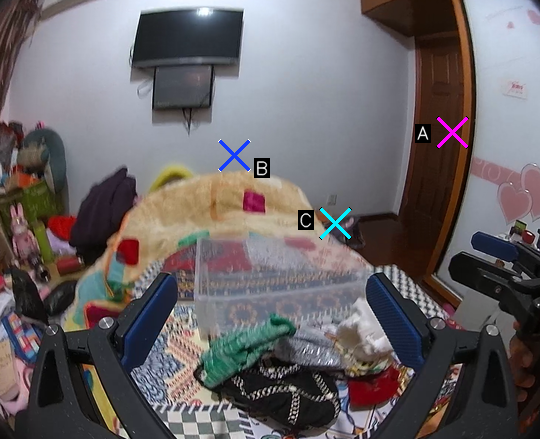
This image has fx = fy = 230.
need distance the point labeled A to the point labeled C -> distance from the point labeled A to the point labeled C is roughly 1.35 m
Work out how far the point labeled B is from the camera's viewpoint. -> The distance between the lens and the point labeled B is 1.54 m.
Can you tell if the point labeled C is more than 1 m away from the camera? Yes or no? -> Yes
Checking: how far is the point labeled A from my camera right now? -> The camera sees the point labeled A at a depth of 1.36 m.
